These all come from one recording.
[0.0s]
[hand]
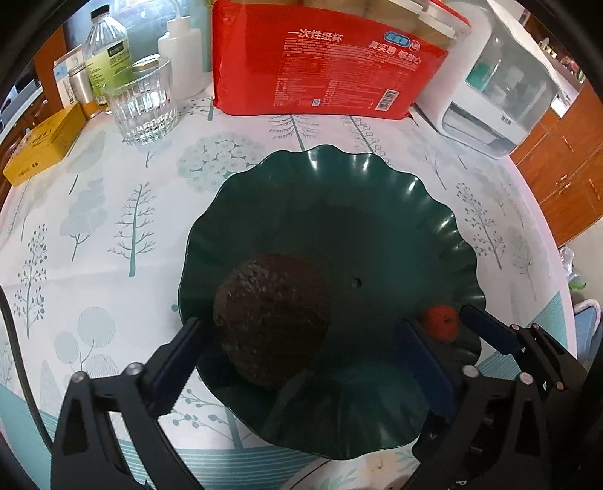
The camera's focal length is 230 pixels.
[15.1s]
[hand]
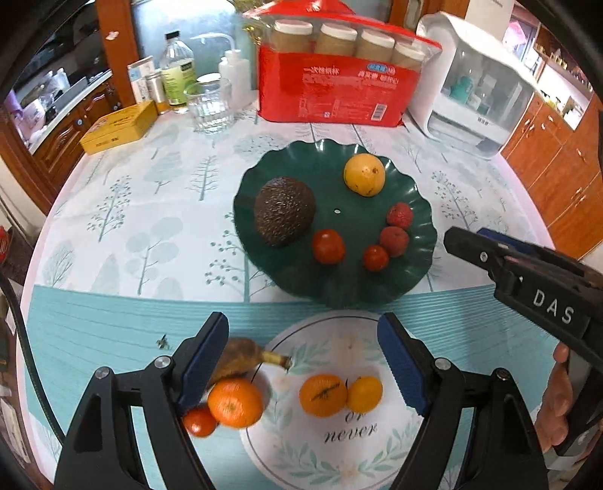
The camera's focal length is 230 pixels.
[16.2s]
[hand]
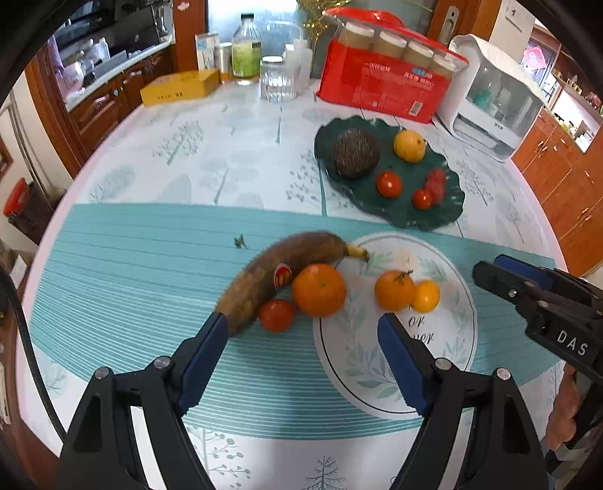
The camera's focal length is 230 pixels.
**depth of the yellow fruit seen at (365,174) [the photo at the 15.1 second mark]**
It's about 0.257 meters away.

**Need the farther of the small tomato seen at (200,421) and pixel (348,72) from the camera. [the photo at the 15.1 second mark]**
Pixel (348,72).

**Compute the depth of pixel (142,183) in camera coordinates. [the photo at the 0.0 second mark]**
Roughly 0.180 meters from the viewpoint.

